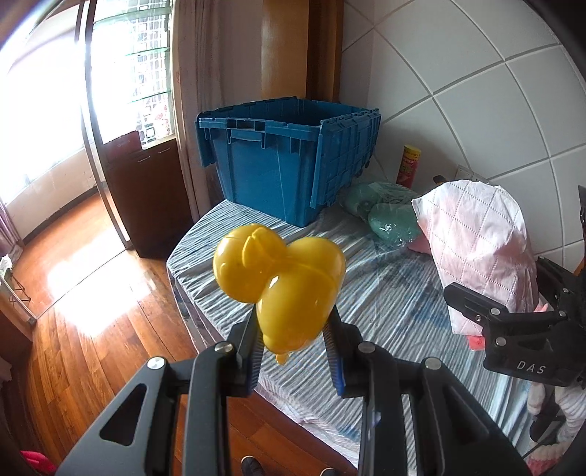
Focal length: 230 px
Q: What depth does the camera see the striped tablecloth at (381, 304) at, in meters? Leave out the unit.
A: 0.452
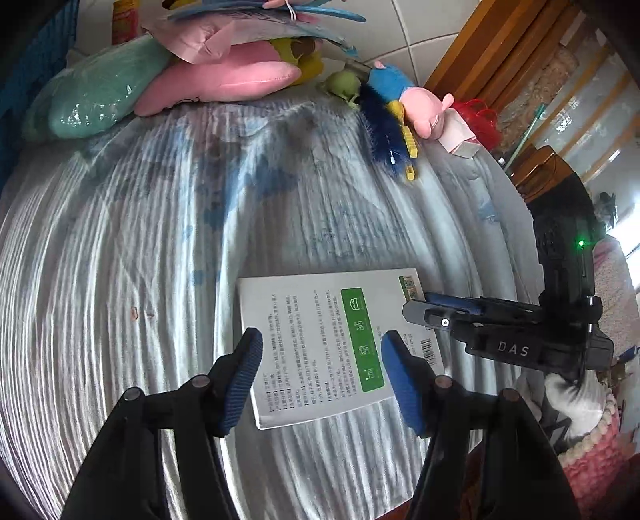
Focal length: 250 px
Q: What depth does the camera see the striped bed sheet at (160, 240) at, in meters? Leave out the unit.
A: 0.171
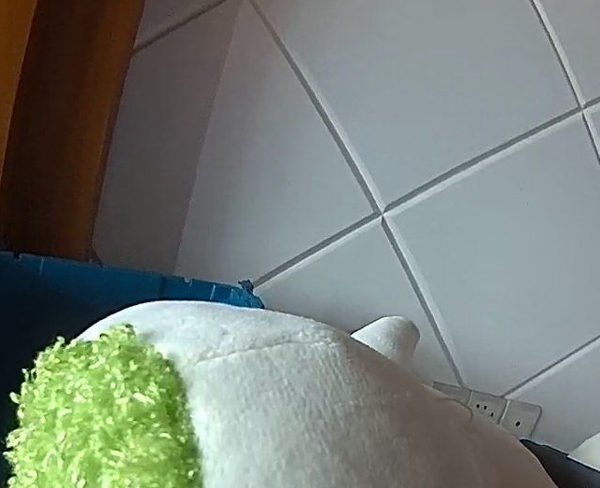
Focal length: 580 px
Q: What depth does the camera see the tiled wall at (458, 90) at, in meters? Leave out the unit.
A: 0.895
